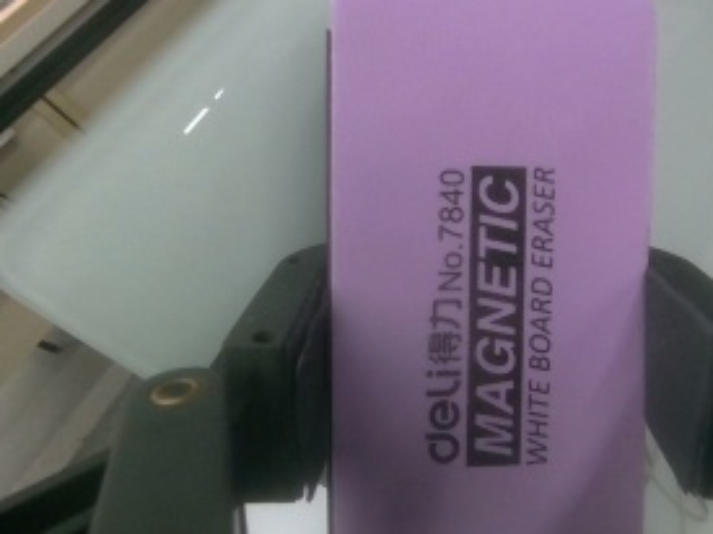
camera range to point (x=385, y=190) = 3.3 inches.
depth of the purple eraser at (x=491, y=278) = 3.3 inches.
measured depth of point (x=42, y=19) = 49.0 inches.
